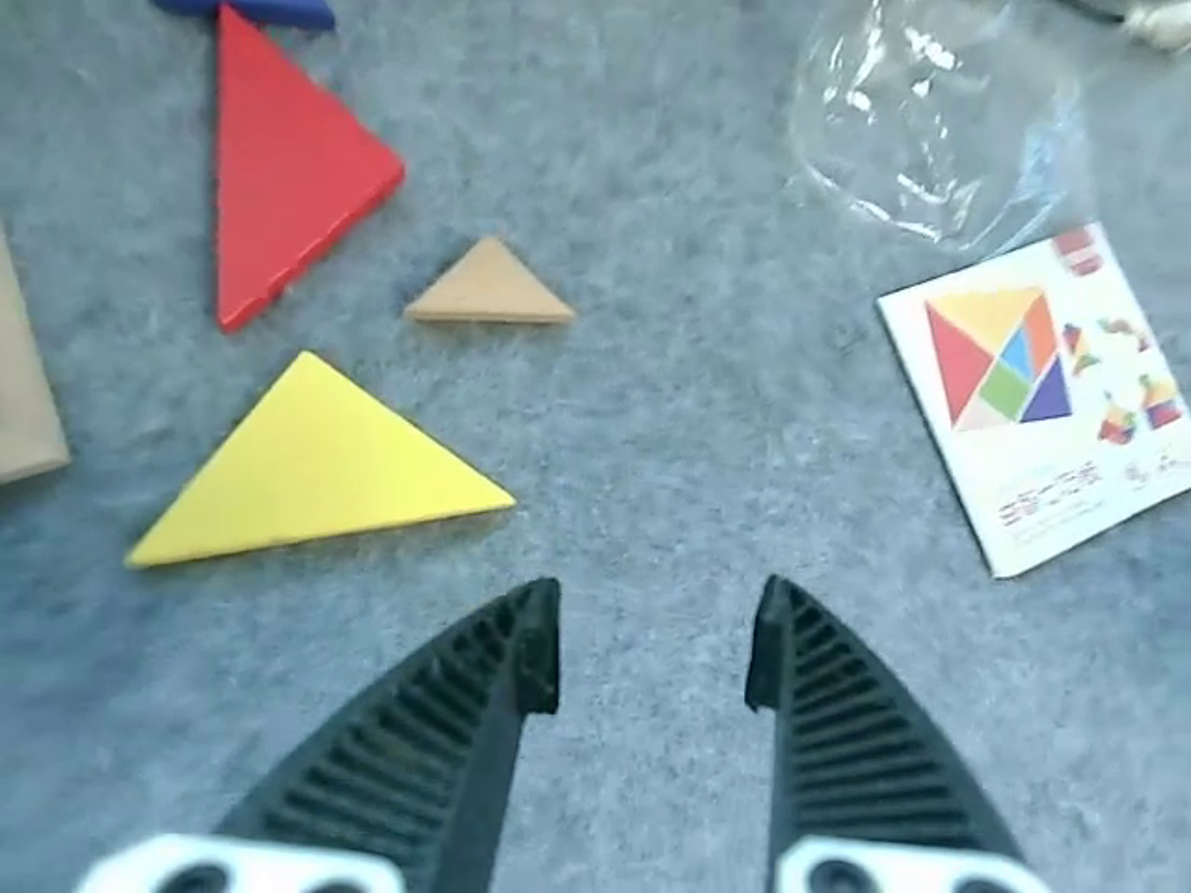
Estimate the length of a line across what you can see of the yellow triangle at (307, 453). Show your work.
True size ≈ 4.7 cm
Edge pixels: (293, 363), (321, 536)
Size in the image = √((321 - 293)² + (536 - 363)²) = 175 px
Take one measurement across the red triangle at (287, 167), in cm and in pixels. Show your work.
True size ≈ 4.9 cm
Edge pixels: (218, 167), (402, 167)
Size in the image = 402 - 218 = 184 px
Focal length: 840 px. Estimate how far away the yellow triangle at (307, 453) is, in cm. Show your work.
Distance from the camera = focal length × true size / size in the image = 840 × 4.7 / 175 = 22.6 cm
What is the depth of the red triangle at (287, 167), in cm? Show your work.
Distance from the camera = focal length × true size / size in the image = 840 × 4.9 / 184 = 22.4 cm
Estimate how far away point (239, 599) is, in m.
0.219
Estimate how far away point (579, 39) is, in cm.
27.7
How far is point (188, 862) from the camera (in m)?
0.073
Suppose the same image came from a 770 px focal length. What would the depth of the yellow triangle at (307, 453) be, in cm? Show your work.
Distance from the camera = focal length × true size / size in the image = 770 × 4.7 / 175 = 20.7 cm
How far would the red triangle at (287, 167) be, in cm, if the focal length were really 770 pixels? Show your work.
Distance from the camera = focal length × true size / size in the image = 770 × 4.9 / 184 = 20.5 cm
